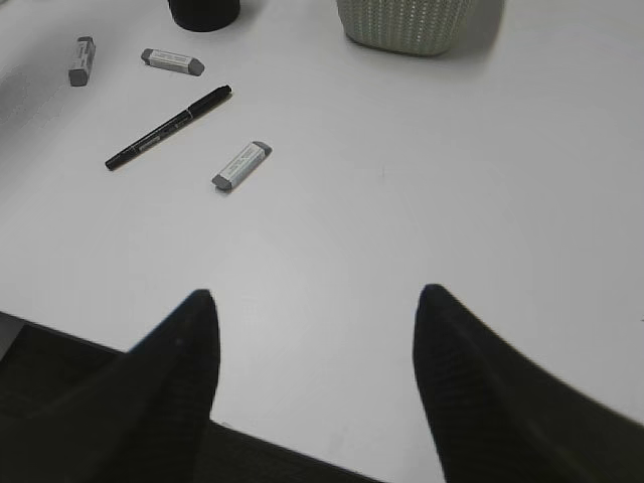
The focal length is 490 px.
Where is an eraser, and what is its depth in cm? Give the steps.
Position in the image: (168, 60)
Edges: (142, 55), (203, 68)
Apparent size = √((203 − 142)² + (68 − 55)²) = 62 px
Real size ≈ 6.5 cm
Depth = focal length × real size / apparent size = 490 × 6.5 / 62 = 51.4 cm
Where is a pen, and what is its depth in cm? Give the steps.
Position in the image: (211, 100)
Edges: (107, 168), (229, 88)
Apparent size = √((229 − 107)² + (168 − 88)²) = 146 px
Real size ≈ 13.8 cm
Depth = focal length × real size / apparent size = 490 × 13.8 / 146 = 46.3 cm
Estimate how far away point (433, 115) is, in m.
0.47
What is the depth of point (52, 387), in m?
1.15
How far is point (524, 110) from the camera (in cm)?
47.1
